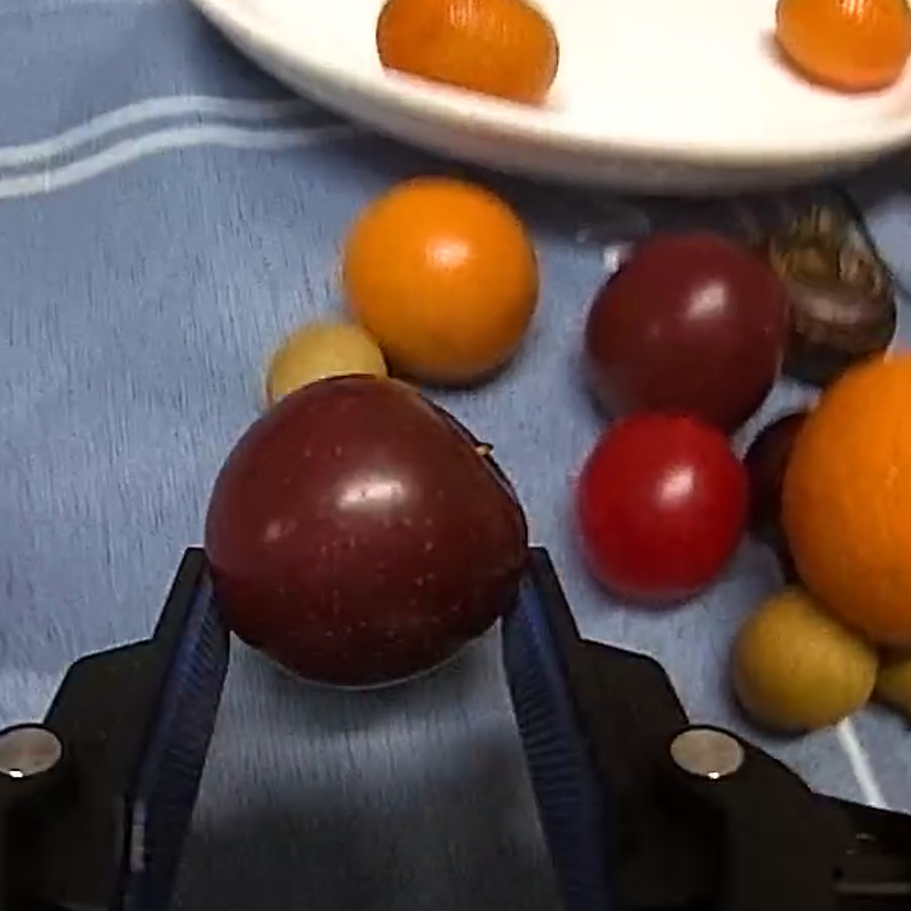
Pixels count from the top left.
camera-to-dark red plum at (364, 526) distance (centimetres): 9.7
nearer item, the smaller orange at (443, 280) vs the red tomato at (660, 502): red tomato
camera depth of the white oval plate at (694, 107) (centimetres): 24.1
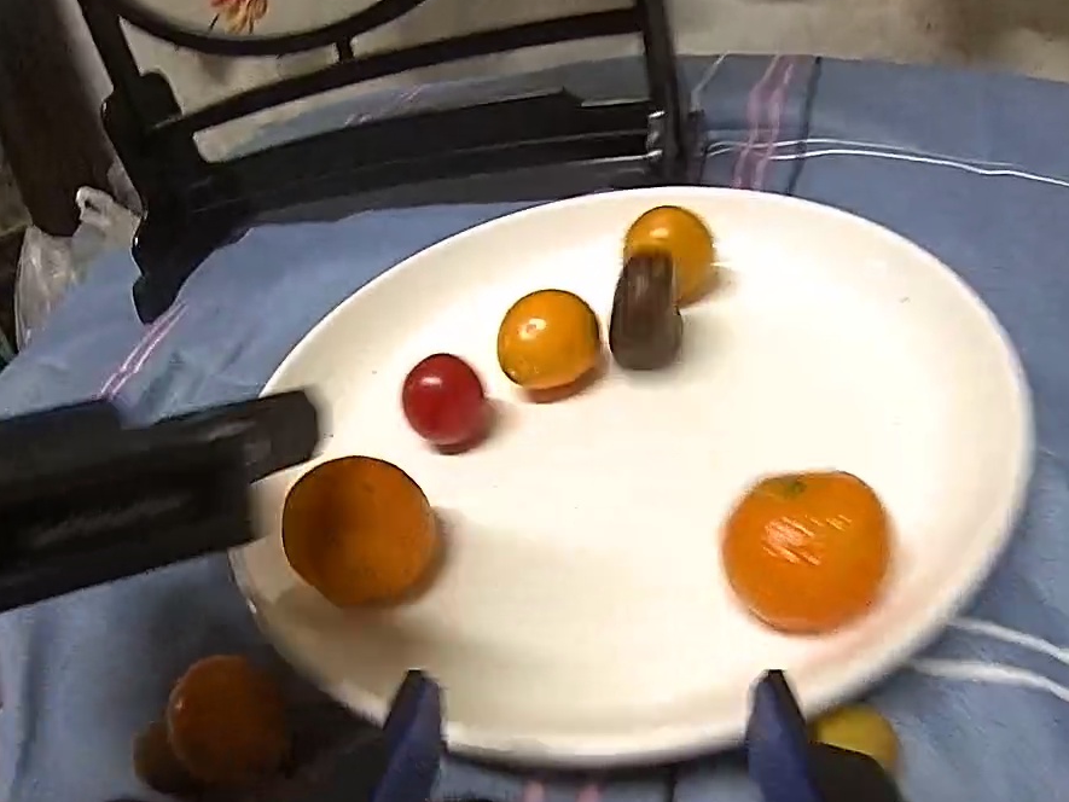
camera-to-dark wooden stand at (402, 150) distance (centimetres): 38.1
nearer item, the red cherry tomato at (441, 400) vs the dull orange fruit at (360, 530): dull orange fruit
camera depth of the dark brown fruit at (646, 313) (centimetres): 24.7
